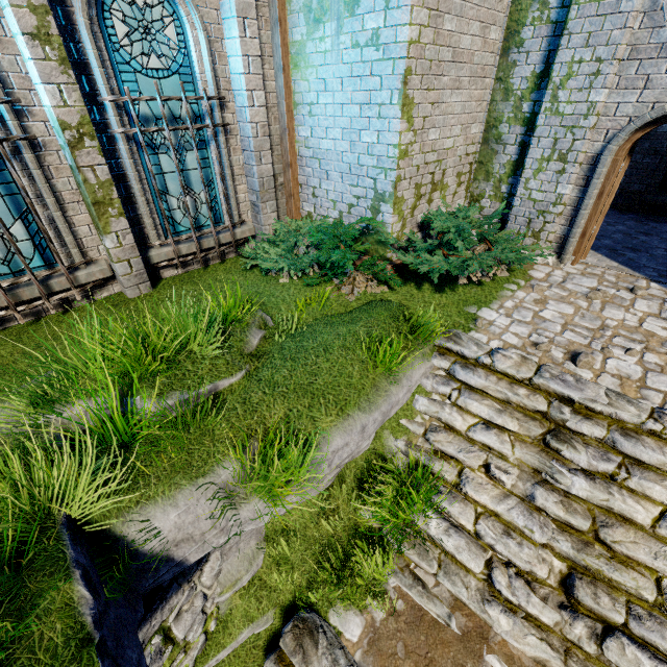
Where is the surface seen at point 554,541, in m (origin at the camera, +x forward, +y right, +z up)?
(3.97, 2.64, -2.48)

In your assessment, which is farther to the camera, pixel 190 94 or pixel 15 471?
pixel 190 94

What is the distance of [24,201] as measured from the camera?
495 cm

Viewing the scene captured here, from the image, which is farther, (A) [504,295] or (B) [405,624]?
(A) [504,295]

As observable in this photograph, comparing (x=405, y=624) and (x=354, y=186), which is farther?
(x=354, y=186)

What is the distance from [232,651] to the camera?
422 centimetres

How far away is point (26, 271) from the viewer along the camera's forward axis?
529 centimetres

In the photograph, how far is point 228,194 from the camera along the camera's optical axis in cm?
696

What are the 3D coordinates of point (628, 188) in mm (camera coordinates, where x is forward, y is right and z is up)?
(9984, 8846, 4353)

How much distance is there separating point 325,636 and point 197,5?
9.24m

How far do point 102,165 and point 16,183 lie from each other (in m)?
1.19

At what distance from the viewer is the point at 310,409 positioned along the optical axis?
161 inches

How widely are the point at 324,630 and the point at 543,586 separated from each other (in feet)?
8.76

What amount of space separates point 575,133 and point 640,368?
170 inches

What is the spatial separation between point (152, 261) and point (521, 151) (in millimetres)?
7741

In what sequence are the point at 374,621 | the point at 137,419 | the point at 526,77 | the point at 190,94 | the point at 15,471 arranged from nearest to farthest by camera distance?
1. the point at 15,471
2. the point at 137,419
3. the point at 374,621
4. the point at 190,94
5. the point at 526,77

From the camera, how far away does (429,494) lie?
441 cm

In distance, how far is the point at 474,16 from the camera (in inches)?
222

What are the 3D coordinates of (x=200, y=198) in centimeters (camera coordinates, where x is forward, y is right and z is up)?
(670, -267, 271)

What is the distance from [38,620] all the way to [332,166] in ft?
24.0

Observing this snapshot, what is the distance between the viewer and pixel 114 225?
17.8 feet

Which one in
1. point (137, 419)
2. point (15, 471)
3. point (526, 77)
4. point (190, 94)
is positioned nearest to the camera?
point (15, 471)

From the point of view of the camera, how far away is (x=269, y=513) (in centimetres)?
351
